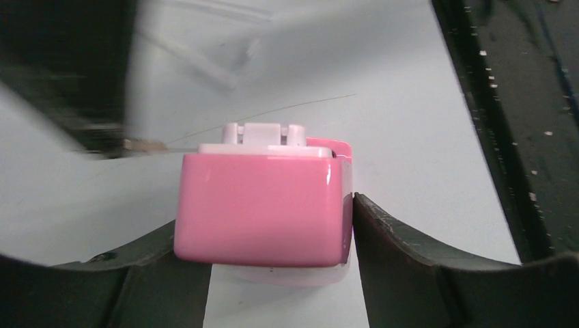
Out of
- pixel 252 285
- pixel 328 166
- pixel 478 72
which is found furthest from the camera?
pixel 478 72

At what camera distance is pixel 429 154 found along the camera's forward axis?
262mm

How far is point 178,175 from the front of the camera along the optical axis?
0.272 m

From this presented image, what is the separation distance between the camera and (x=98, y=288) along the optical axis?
1.97 inches

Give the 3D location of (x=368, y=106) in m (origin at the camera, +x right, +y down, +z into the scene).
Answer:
(0.071, -0.053, 0.272)

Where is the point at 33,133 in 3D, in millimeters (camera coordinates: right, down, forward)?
(-255, -30, 287)

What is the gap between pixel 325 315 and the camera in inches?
9.64

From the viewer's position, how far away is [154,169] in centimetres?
27.4

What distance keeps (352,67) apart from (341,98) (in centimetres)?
3.2

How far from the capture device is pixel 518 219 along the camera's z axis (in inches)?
9.87

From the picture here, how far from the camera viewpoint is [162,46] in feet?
0.965

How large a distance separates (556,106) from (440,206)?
13.7 centimetres

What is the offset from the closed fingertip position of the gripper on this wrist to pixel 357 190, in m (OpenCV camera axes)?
(0.060, 0.004, 0.111)

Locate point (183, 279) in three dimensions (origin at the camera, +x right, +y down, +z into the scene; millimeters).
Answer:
(-33, 35, 89)

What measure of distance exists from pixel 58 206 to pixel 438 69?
38.0 cm

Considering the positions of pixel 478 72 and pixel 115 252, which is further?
pixel 478 72

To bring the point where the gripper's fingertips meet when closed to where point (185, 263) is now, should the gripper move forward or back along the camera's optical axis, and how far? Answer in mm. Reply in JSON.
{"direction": "back", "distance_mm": 60}

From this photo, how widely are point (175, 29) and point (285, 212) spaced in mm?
299

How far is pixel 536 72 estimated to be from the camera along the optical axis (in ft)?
0.867

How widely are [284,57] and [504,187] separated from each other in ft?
0.762

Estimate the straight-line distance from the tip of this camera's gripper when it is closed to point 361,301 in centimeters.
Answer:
14.8

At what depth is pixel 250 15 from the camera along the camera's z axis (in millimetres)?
294

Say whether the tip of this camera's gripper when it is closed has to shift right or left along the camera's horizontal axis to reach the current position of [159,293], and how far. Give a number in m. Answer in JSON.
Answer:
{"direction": "left", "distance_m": 0.031}

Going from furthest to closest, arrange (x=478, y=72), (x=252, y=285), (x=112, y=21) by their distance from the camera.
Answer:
(x=478, y=72) → (x=252, y=285) → (x=112, y=21)

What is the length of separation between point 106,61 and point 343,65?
22.5 cm

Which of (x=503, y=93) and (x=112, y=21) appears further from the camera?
(x=503, y=93)

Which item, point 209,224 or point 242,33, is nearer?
point 209,224
